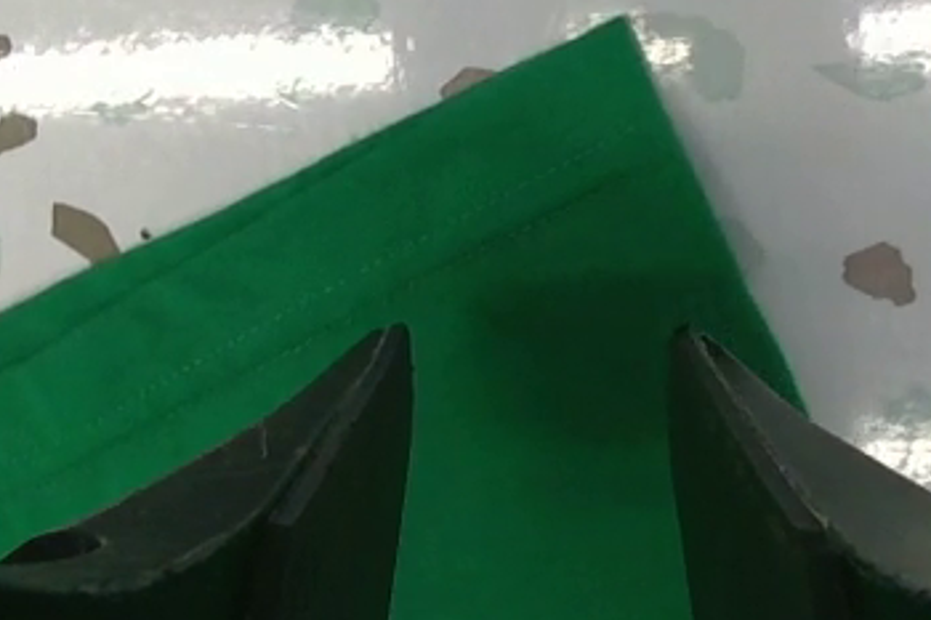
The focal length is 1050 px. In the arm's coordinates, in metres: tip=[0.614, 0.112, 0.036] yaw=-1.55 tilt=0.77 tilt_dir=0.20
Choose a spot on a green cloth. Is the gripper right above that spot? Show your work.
Green cloth: at (472, 264)
Where the gripper would land: (551, 330)
Offset right in the image ≈ -0.012 m
Offset up in the image ≈ 0.010 m
Image right, in the arm's axes = (cos(yaw), sin(yaw)) = (cos(-1.55), sin(-1.55)) = (0.021, -1.000)
Image up, in the arm's axes = (-sin(yaw), cos(yaw)) = (1.000, 0.021)
Move = offset right · image right + offset up · image up = -0.012 · (0.021, -1.000) + 0.010 · (1.000, 0.021) = (0.010, 0.012) m
Target = tip + move = (0.614, 0.112) + (0.010, 0.012) = (0.624, 0.124) m
Distance to move = √(0.010² + 0.012²) = 0.016 m
Lined up (within 0.02 m)? 0.016 < 0.02, so yes
